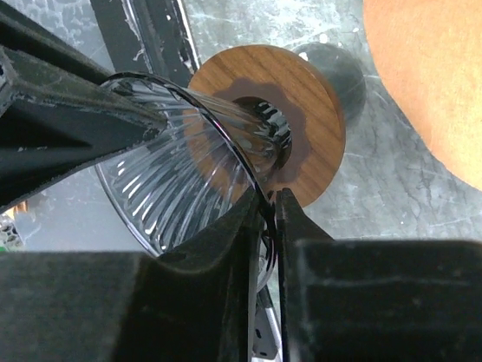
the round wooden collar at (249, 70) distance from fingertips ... 68 mm
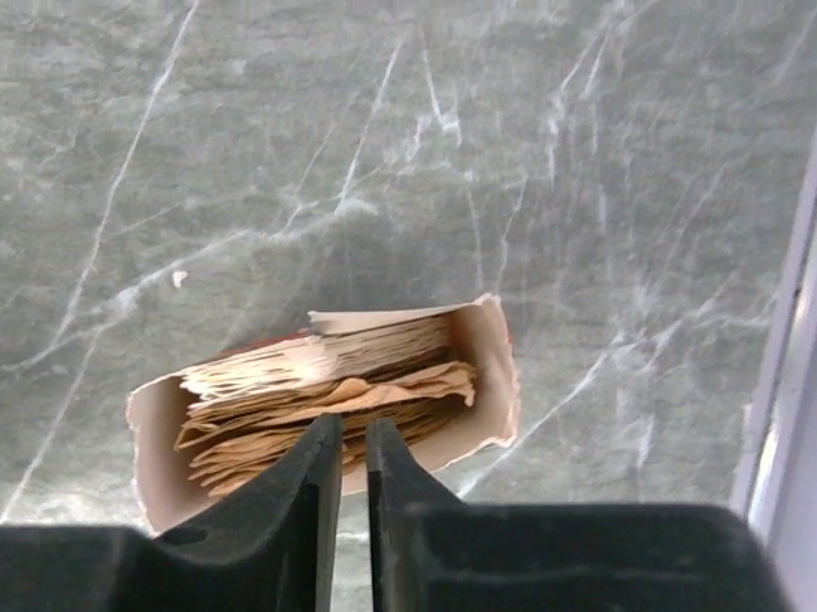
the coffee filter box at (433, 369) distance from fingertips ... 78 mm
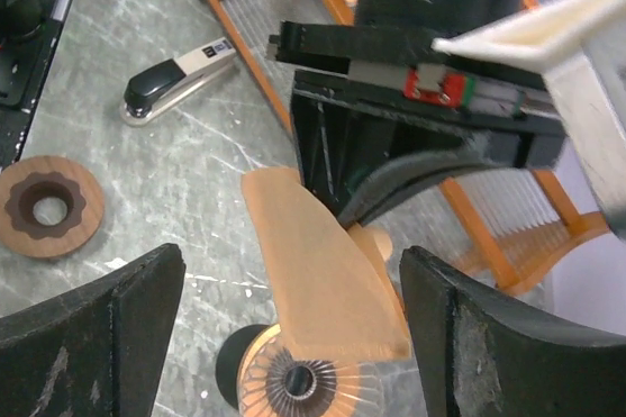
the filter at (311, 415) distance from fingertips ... 243 mm
